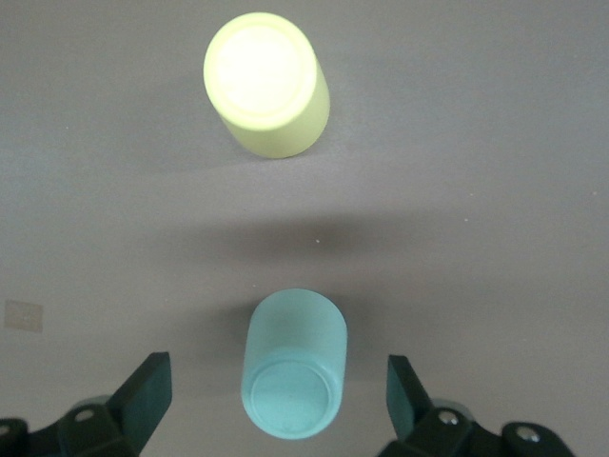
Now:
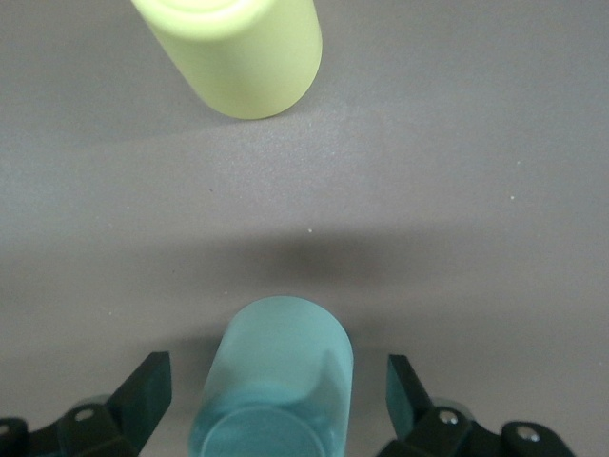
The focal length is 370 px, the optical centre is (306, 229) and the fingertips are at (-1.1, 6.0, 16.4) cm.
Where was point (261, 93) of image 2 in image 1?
[287, 147]
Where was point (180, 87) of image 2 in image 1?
[222, 132]
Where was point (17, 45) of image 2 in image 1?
[98, 97]
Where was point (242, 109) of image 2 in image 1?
[271, 154]
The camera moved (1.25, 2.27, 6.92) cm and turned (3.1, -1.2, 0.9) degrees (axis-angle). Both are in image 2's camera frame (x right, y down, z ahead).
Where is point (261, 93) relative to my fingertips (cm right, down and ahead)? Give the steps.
Same point in image 1: (287, 147)
Lens distortion: small
Without the rotation = (287, 147) rotated by (-3.1, 1.2, -0.9) degrees = (294, 168)
Shift in y = 168 − 93 = 75 px
Pixels from centre = 168 − 229 = -61 px
Depth = (focal length × move down − pixels from centre × move ahead) / shift = (370 × 2.27 − (-61) × 6.92) / 75 = (839.9 − (-422.12)) / 75 = 1262.02 / 75 = 16.8 cm
Right of the camera = (x − centre x) × depth / focal length = (261 − 306) × 16.8 / 370 = -2.0 cm
Down from the camera = (y − centre y) × depth / focal length = (93 − 229) × 16.8 / 370 = -6.2 cm
Offset = (right, down, depth) − fingertips = (-2.0, -6.2, 16.8) − (-1.1, 6.0, 16.4) = (-0.9, -12.2, 0.4) cm
Between the fingers? no
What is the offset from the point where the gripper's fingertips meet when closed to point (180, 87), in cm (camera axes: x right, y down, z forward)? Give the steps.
Same point in image 1: (222, 132)
Lens distortion: small
Without the rotation = (222, 132) rotated by (-3.1, 1.2, -0.9) degrees = (230, 155)
Shift in y = 155 − 87 = 68 px
Pixels from centre = 155 − 229 = -74 px
Depth = (focal length × move down − pixels from centre × move ahead) / shift = (370 × 2.27 − (-74) × 6.92) / 68 = (839.9 − (-512.08)) / 68 = 1351.98 / 68 = 19.9 cm
Right of the camera ≈ -6.9 cm
Down from the camera ≈ -7.8 cm
Offset = (right, down, depth) − fingertips = (-6.9, -7.8, 19.9) − (-1.1, 6.0, 16.4) = (-5.8, -13.8, 3.5) cm
Between the fingers? no
